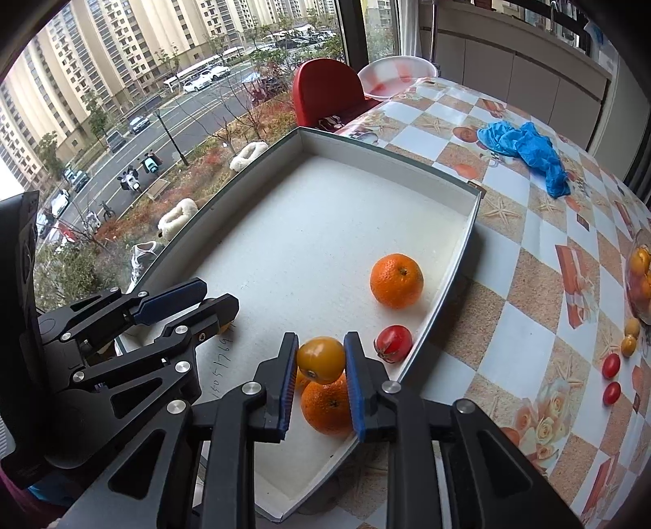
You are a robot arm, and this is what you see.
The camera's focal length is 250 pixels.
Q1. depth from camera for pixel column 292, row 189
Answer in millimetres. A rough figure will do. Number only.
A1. 247

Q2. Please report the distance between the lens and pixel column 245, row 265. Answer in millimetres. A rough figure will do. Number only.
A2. 209

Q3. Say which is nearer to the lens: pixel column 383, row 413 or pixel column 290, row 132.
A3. pixel column 383, row 413

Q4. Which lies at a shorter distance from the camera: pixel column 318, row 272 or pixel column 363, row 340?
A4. pixel column 363, row 340

